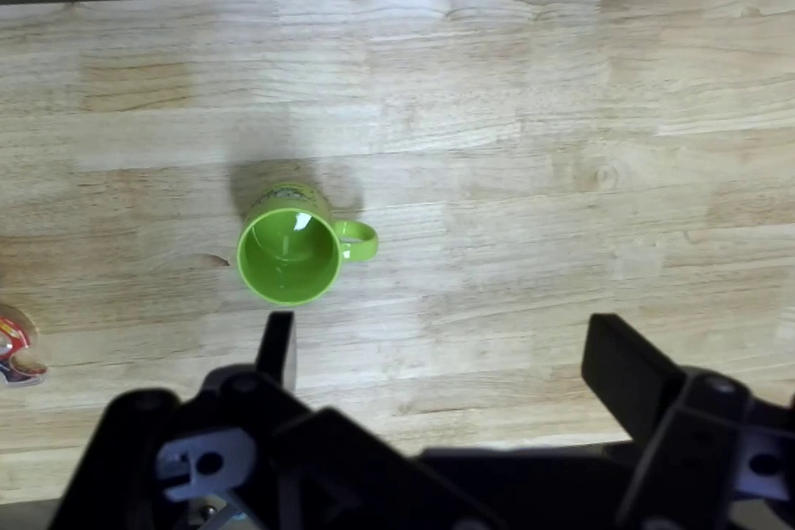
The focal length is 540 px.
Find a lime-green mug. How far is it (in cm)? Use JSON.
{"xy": [295, 244], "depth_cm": 52.8}
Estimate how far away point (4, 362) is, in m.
0.54
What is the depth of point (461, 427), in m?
0.64
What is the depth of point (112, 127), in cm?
47.9
